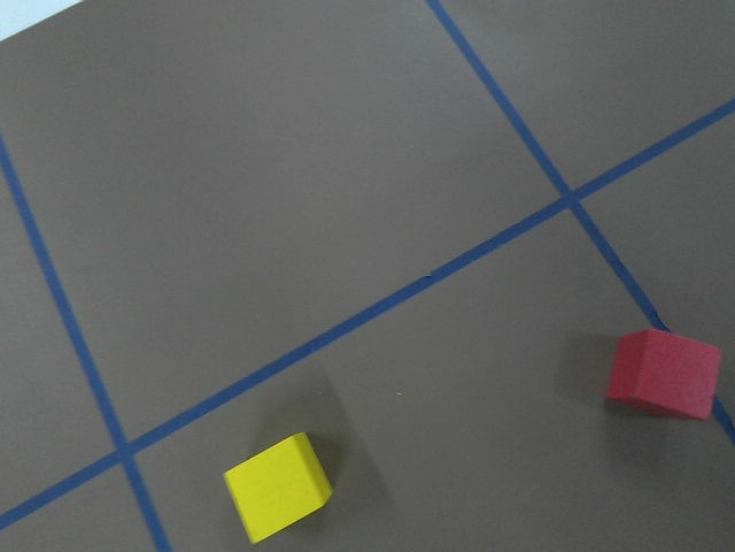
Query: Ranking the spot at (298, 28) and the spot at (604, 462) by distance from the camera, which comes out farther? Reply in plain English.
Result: My answer is the spot at (298, 28).
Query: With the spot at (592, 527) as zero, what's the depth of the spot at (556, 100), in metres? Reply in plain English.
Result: 0.076 meters farther.
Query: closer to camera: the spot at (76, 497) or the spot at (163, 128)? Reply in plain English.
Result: The spot at (76, 497) is closest.
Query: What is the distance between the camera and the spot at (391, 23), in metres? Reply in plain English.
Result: It's roughly 0.483 meters from the lens.
